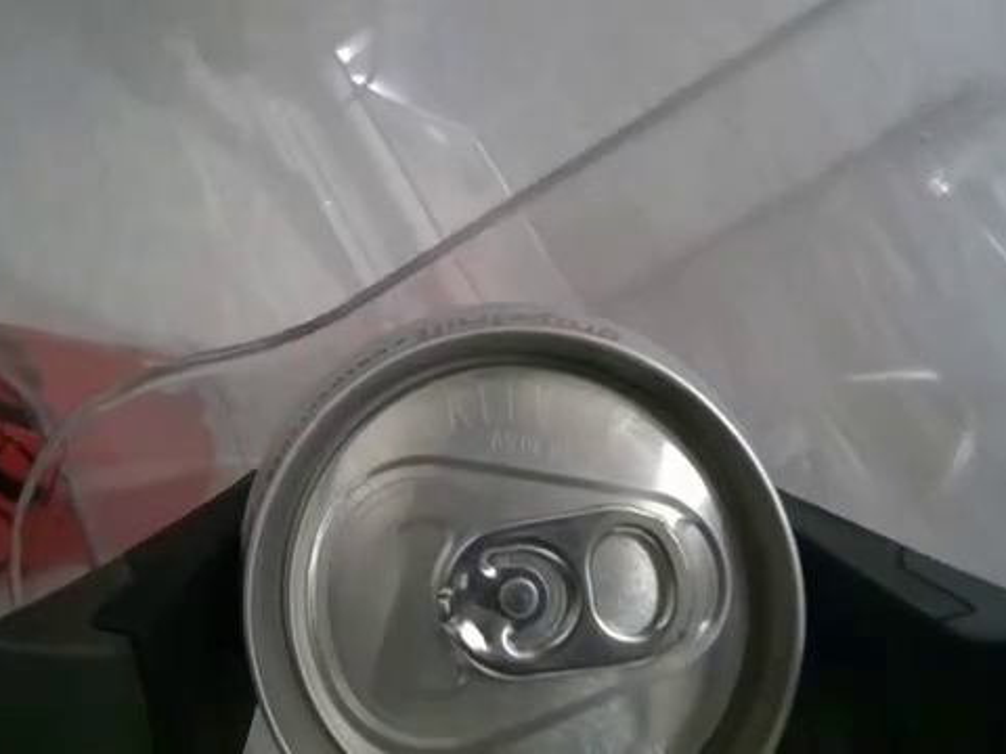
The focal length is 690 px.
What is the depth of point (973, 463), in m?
0.174
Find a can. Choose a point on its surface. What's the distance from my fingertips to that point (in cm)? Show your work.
Where the fingertips would meet: pixel (491, 497), depth ~ 10.9 cm
Can: pixel (527, 589), depth ~ 7.9 cm
Ahead = object depth - fingertip depth = 7.9 - 10.9 = -3.0 cm
Right of the fingertips ~ 0.1 cm
Down from the fingertips ~ 0.6 cm
Straight-line distance = sqrt(ahead**2 + right**2 + down**2) = sqrt((-3.0)**2 + 0.1**2 + 0.6**2) = 3.1 cm
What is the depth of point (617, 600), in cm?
7.9
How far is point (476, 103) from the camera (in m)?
0.212
